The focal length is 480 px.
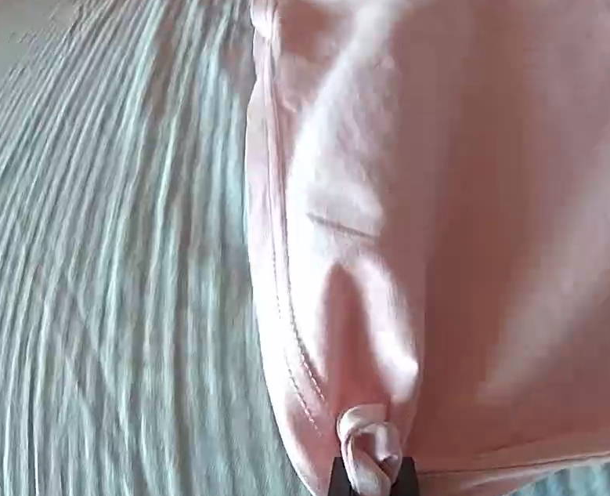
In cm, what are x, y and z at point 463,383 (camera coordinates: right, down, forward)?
(4.9, 4.1, 13.9)

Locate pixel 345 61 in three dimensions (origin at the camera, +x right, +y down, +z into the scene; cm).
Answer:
(1.6, -8.5, 20.8)

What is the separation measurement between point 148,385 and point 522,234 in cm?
14.9

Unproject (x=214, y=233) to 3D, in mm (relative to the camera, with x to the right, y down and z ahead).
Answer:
(-37, -7, 197)

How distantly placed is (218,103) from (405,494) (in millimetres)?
213

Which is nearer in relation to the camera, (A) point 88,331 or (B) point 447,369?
(B) point 447,369

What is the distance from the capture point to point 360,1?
0.887ft

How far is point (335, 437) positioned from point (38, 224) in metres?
0.187

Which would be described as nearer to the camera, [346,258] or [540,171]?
[346,258]

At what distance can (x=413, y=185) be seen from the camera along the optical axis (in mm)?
168

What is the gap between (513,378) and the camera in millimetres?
140

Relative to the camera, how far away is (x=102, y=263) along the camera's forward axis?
19.8 cm

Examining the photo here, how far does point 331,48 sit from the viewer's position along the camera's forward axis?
0.769 ft

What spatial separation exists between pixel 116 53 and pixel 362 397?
0.979ft

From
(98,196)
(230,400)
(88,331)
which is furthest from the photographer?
(98,196)

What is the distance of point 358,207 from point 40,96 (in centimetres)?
27.0

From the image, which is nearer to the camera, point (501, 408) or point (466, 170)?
point (501, 408)

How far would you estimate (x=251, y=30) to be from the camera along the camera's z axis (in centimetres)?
29.2

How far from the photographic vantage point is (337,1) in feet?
0.918

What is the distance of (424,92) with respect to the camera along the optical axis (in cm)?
19.9

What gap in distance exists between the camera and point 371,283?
0.142 meters

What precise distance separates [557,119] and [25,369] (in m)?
0.262

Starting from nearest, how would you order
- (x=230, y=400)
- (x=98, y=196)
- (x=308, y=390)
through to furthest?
(x=308, y=390) < (x=230, y=400) < (x=98, y=196)
